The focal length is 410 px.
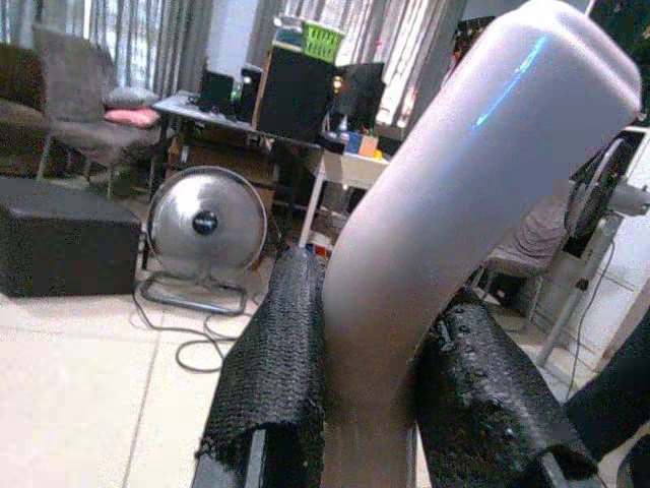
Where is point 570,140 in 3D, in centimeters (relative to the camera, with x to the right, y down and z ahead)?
(3.6, -1.5, 6.1)

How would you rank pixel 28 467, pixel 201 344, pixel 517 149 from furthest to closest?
1. pixel 201 344
2. pixel 28 467
3. pixel 517 149

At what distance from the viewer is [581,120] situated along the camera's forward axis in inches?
2.37

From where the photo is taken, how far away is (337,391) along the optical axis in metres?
0.074

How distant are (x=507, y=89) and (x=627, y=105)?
0.059ft

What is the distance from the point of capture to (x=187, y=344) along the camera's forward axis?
4.085ft

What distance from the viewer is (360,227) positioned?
70 millimetres

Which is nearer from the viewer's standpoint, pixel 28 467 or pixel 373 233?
pixel 373 233

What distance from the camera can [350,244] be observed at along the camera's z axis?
70 mm

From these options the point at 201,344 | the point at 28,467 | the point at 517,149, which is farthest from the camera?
the point at 201,344

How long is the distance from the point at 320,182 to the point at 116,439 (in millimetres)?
1049

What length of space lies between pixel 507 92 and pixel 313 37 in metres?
1.582

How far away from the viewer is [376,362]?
0.229 feet

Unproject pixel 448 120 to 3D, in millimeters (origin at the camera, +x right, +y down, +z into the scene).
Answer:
(19, -19, 64)

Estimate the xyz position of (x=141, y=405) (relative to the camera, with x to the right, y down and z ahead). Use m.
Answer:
(-0.448, 0.400, 0.998)

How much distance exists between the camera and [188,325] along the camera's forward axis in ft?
4.375

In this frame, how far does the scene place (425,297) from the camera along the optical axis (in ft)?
0.214

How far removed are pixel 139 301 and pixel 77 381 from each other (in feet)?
1.315

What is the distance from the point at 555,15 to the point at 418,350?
56 millimetres

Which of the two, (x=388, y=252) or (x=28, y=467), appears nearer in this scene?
(x=388, y=252)

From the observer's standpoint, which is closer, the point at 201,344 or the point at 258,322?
the point at 258,322

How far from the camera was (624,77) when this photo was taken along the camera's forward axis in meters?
0.061
